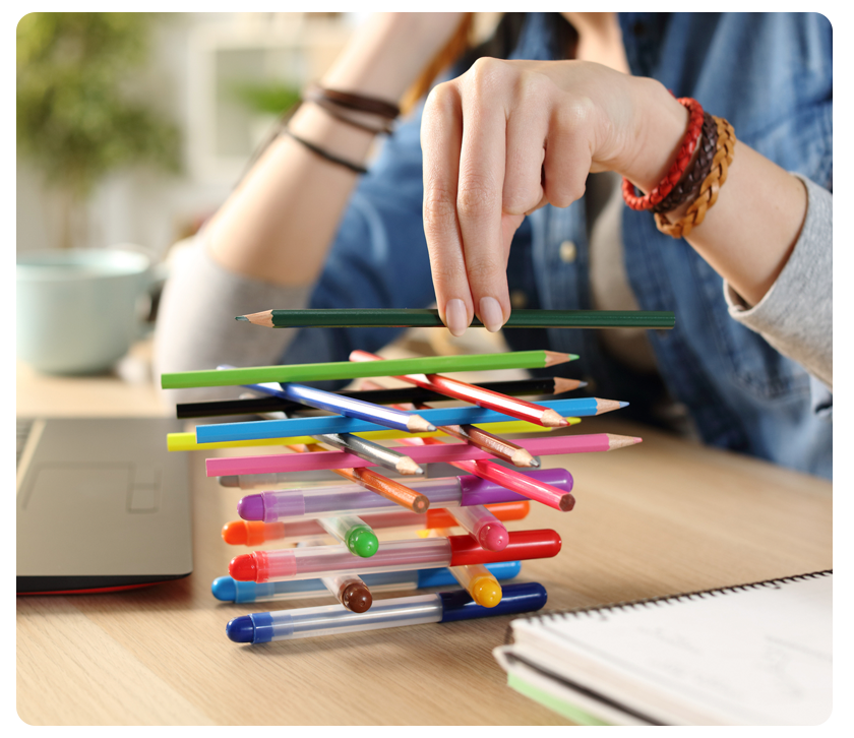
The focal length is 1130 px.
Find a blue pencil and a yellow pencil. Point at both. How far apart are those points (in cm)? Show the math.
Blue pencil: at (364, 425), depth ≈ 46.6 cm
Yellow pencil: at (373, 436), depth ≈ 47.8 cm
Gap in the image plane ≈ 0.6 cm
Depth gap = 47.8 − 46.6 = 1.2 cm
Distance = √(gap in the image plane² + depth gap²) = √(0.6² + 1.2²) = 1.3 cm
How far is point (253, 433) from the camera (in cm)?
45.5
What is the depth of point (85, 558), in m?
0.528
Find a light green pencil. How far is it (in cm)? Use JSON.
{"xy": [362, 369], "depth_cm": 47.0}
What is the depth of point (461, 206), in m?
0.484
